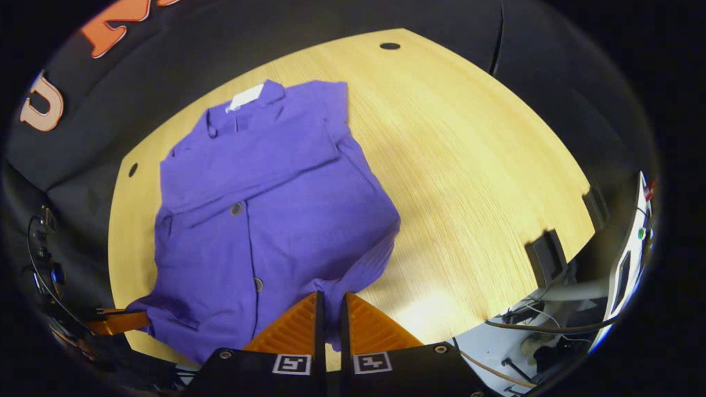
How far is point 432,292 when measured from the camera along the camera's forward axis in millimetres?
219

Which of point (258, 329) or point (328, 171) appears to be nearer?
point (258, 329)

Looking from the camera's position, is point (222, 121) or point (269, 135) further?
point (222, 121)

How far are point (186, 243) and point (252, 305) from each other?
165 millimetres

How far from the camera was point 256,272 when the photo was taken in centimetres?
24.1

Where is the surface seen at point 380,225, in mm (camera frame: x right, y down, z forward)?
(32, 35, 254)

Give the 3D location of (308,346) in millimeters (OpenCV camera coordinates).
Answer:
(-17, 75, 77)

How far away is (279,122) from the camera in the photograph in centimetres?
35.8

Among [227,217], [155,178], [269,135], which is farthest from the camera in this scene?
[155,178]

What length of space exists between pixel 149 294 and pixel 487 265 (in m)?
0.53

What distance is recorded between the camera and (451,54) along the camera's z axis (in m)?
0.40

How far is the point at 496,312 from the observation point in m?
0.19

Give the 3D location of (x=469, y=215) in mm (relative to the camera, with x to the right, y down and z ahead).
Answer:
(145, 22, 248)

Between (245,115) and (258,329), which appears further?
(245,115)

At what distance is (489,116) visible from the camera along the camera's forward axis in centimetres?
30.6

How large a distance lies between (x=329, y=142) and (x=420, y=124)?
0.14 meters

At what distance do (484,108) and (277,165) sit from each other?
0.36m

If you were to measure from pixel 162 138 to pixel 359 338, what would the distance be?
70.7 cm

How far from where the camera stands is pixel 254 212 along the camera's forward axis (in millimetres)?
277

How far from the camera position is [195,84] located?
1.373 ft

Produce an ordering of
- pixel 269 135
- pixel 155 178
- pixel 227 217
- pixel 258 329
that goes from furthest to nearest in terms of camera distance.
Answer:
pixel 155 178 → pixel 269 135 → pixel 227 217 → pixel 258 329

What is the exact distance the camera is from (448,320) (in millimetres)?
201

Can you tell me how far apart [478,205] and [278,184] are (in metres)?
0.27
